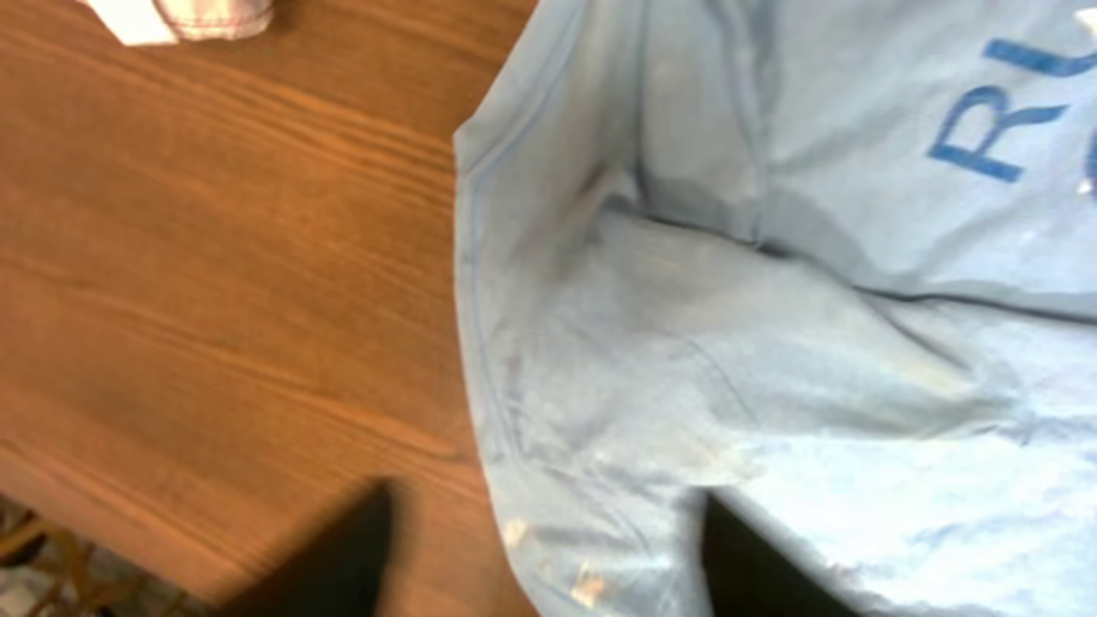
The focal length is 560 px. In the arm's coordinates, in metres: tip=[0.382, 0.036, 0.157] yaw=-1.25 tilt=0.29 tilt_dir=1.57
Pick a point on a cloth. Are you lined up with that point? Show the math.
Cloth: at (779, 208)
Going straight down, the gripper lands at: (651, 258)
Error right in the image: about 0.048 m
Error up in the image: about 0.025 m
Image right, in the arm's axes = (cos(yaw), sin(yaw)) = (cos(-1.25), sin(-1.25)) = (0.315, -0.949)
Image up, in the arm's axes = (-sin(yaw), cos(yaw)) = (0.949, 0.315)
Move = error right * image right + error up * image up = 0.048 * (0.315, -0.949) + 0.025 * (0.949, 0.315) = (0.039, -0.038) m
New position = tip + move = (0.382, 0.036) + (0.039, -0.038) = (0.421, -0.002) m
Distance to move = sqrt(0.039^2 + (-0.038)^2) = 0.054 m
Lined up (within 0.02 m)? 0.054 >= 0.02, so no
